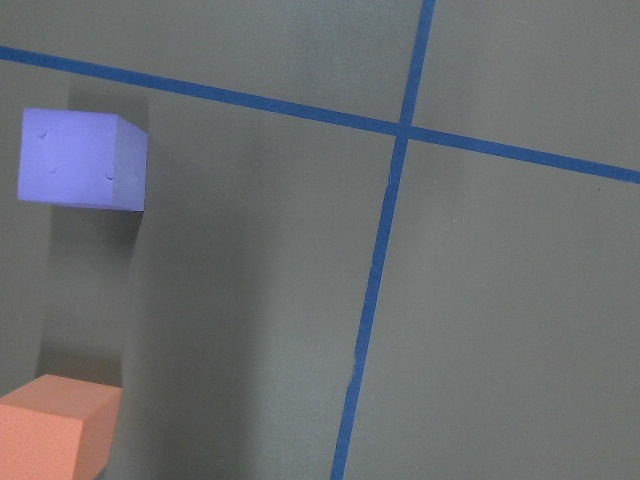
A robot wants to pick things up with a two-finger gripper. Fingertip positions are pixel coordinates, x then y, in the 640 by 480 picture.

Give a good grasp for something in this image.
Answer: [[87, 218], [98, 111]]

